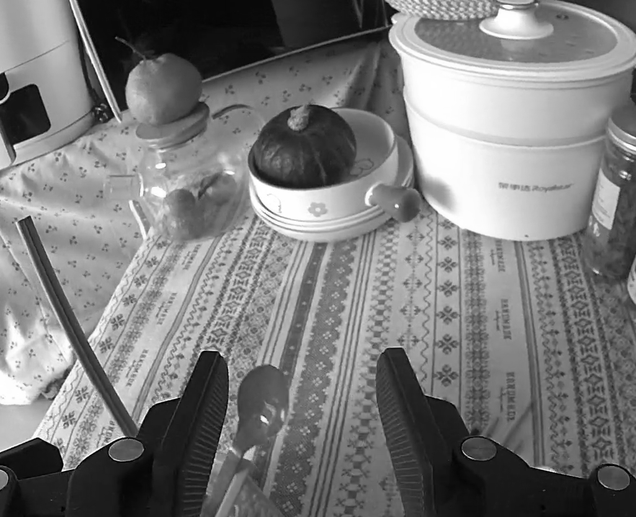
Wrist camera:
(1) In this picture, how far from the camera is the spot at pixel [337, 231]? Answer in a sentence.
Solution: The estimated depth of the spot at pixel [337, 231] from the camera is 44 cm.
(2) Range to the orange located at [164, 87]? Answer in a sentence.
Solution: The camera sees the orange located at [164, 87] at a depth of 42 cm.
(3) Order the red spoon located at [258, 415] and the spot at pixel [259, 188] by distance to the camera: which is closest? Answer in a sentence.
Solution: Weighing the red spoon located at [258, 415] against the spot at pixel [259, 188] for camera distance, the nearer is the red spoon located at [258, 415].
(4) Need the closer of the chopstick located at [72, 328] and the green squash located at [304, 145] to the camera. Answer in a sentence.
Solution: Of the chopstick located at [72, 328] and the green squash located at [304, 145], the lower depth value goes to the chopstick.
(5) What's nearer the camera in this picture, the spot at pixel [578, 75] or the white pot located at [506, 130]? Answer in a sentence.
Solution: Between the spot at pixel [578, 75] and the white pot located at [506, 130], the one that comes first in depth is the spot at pixel [578, 75].
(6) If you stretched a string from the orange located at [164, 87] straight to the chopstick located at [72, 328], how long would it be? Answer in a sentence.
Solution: The segment joining the orange located at [164, 87] and the chopstick located at [72, 328] has a length of 30 cm.
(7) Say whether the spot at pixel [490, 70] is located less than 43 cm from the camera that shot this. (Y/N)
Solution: Y.
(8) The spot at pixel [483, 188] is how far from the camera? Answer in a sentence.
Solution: From where the picture was taken, the spot at pixel [483, 188] is about 38 cm away.
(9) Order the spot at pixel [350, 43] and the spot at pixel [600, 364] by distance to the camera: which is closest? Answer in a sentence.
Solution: Depth-wise, of the spot at pixel [350, 43] and the spot at pixel [600, 364], the nearer is the spot at pixel [600, 364].
